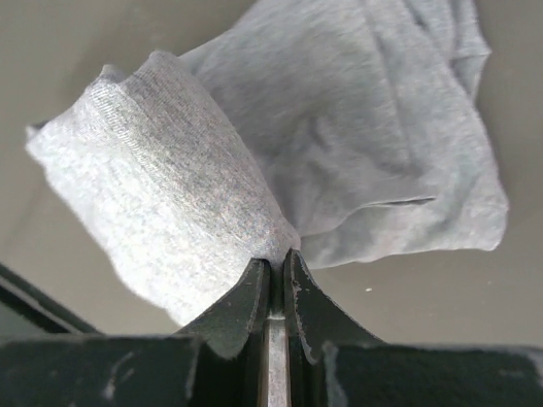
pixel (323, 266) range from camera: 26 centimetres
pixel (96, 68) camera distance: 26 centimetres
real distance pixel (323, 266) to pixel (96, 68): 19 centimetres
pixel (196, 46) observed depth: 24 centimetres
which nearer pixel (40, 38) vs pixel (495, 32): pixel (495, 32)
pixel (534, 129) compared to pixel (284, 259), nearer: pixel (284, 259)
